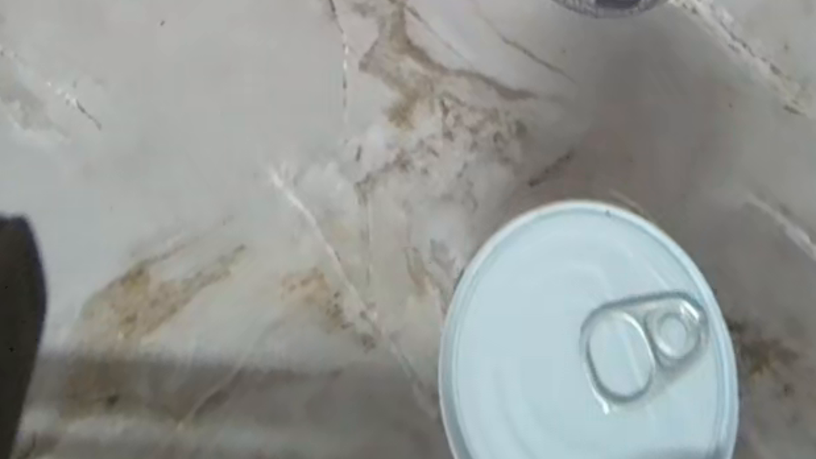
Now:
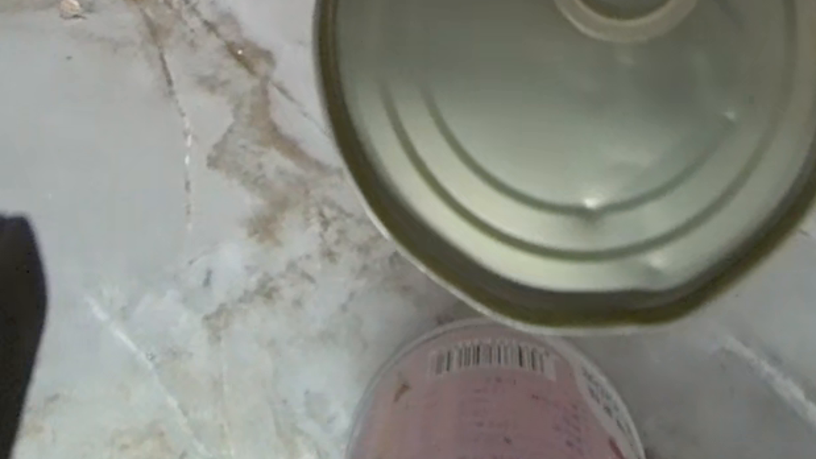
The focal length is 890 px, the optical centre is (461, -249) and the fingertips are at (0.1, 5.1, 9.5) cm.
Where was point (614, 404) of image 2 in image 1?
[669, 247]
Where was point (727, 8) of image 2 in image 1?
out of view
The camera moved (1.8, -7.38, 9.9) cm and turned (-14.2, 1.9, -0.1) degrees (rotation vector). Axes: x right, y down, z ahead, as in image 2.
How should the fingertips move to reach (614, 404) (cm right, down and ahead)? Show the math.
In image 1: (669, 247)
Lens distortion: small
With the camera's turn undone = (669, 247) rotated by (14.2, -1.9, 0.1) degrees = (619, -14)
Parallax in y = -14 - 404 = -418 px
Pixels from centre = -14 - (-249) = 235 px
Depth = (focal length * move down - pixels from centre * move ahead) / parallax = (890 * (-7.38) - 235 * 9.9) / (-418) = (-6568.2 - 2326.5) / (-418) = -8894.7 / (-418) = 21.3 cm
Right of the camera ~ 3.7 cm
Down from the camera ~ 14.6 cm
Offset = (right, down, depth) - fingertips = (3.7, 14.6, 21.3) - (0.1, 5.1, 9.5) = (3.6, 9.5, 11.8) cm
Would closing now pinch that exact spot? no
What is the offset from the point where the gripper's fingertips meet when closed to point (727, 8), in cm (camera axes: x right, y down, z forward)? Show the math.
In image 1: out of view, so can't triangulate
Depth ~ 12.2 cm
Right of the camera ~ 3.6 cm
Down from the camera ~ 3.3 cm
Offset = (right, down, depth) - fingertips = (3.6, 3.3, 12.2) - (0.1, 5.1, 9.5) = (3.5, -1.8, 2.7) cm
Would closing now pinch that exact spot? no
